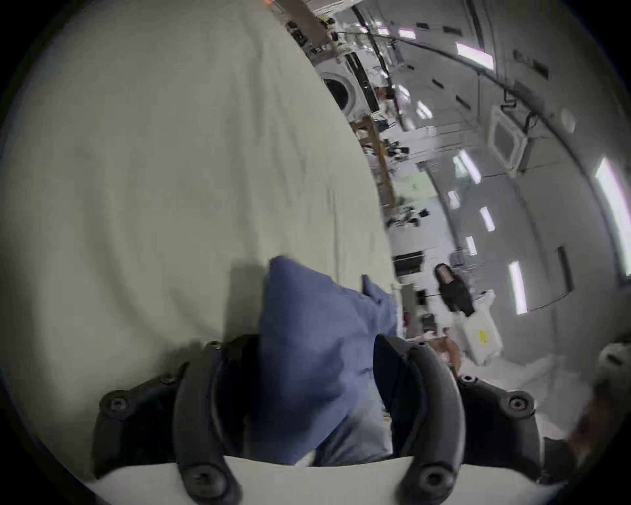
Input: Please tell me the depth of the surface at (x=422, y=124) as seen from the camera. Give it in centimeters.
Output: 534.4 cm
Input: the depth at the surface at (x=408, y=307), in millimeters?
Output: 3620 mm
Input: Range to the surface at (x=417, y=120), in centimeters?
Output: 541.5 cm
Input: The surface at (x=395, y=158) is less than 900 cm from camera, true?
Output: yep
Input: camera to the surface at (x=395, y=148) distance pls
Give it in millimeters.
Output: 4014 mm
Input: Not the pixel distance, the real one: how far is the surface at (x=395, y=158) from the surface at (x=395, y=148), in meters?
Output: 0.360 m
